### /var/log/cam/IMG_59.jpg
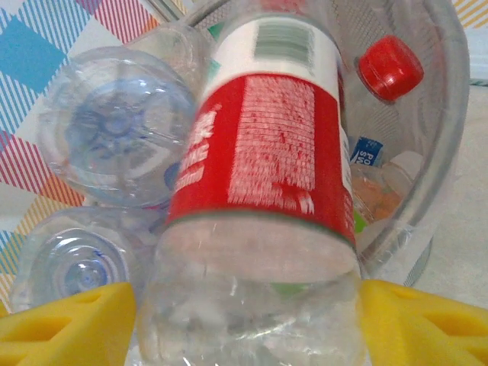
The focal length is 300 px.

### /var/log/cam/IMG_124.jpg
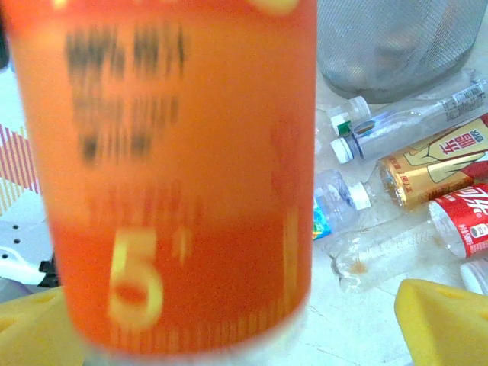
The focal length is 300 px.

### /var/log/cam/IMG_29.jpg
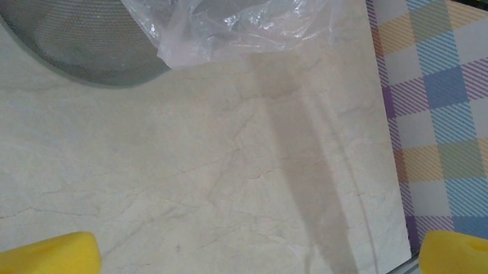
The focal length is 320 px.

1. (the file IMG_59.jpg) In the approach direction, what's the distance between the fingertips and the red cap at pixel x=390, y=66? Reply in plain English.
About 0.089 m along the axis.
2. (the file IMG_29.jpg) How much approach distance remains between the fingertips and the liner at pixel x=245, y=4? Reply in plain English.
Roughly 0.104 m ahead of the tips.
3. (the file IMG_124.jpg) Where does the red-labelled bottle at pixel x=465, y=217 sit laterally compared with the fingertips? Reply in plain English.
0.199 m right, approximately.
